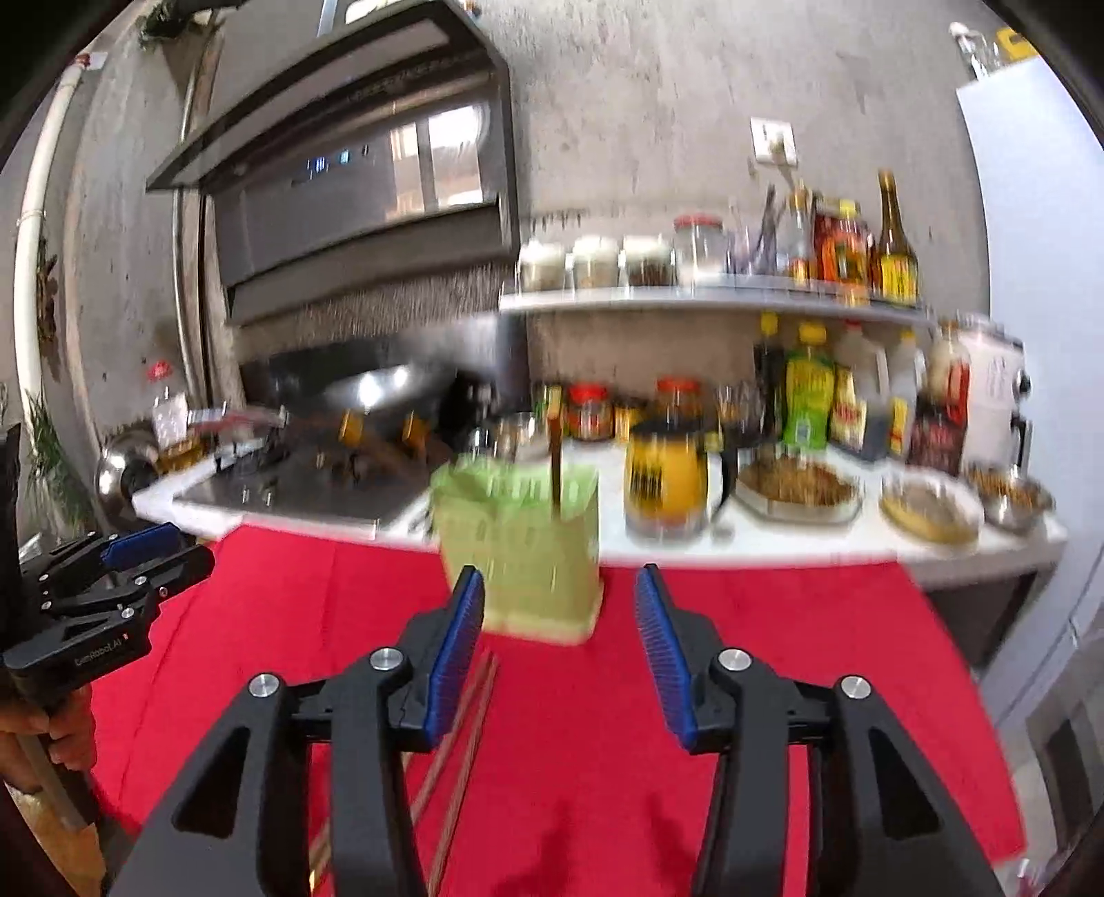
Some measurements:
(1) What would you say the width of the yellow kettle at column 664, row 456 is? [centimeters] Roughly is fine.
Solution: Approx. 10 centimeters
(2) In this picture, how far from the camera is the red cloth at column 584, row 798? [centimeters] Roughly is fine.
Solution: Approx. 22 centimeters
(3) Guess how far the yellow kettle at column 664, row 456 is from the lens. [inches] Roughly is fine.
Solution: Approx. 18 inches
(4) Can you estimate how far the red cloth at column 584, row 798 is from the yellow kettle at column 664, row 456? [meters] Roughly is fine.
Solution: Approx. 0.34 meters
